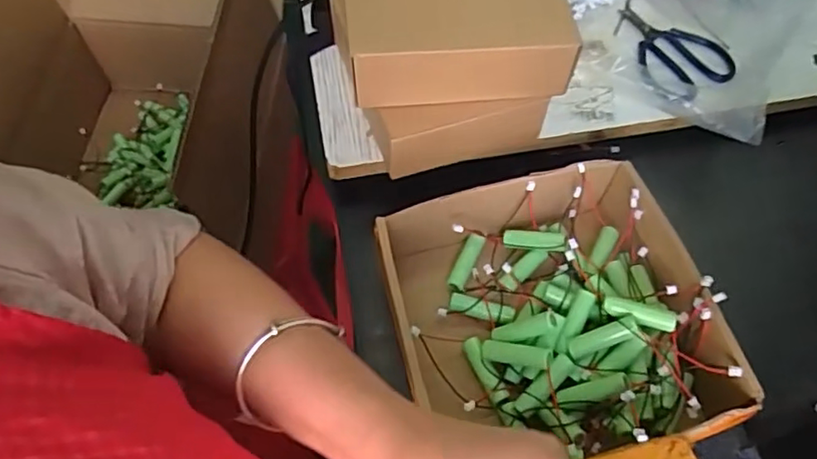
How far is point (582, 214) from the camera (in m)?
0.392
